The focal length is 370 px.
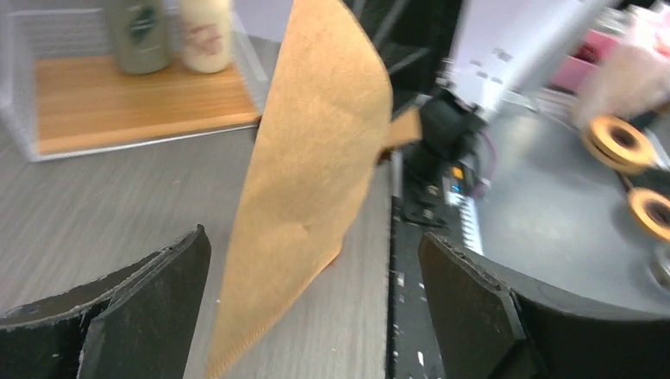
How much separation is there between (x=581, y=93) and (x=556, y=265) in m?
0.421

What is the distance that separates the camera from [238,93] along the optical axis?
591 mm

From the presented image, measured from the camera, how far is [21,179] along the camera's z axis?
0.433 metres

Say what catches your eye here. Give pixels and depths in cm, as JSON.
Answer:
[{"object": "filter", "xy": [312, 159], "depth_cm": 10.5}]

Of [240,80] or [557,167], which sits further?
[557,167]

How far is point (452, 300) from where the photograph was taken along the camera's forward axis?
0.376 feet

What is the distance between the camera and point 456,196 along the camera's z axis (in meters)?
0.580

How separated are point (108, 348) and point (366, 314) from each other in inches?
15.25

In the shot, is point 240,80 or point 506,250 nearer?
point 506,250

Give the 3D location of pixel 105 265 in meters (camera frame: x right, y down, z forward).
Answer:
(-0.252, 0.084, 0.397)

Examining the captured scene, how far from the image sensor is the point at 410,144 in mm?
592

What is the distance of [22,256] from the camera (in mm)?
383

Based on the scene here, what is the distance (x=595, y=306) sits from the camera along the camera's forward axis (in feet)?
0.242

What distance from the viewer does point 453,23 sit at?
0.165 m

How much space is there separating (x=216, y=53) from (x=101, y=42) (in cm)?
17.8

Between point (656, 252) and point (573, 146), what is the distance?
24.1 cm

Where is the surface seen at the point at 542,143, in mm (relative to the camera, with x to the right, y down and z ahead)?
(394, -87, 715)

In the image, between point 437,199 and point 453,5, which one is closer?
point 453,5
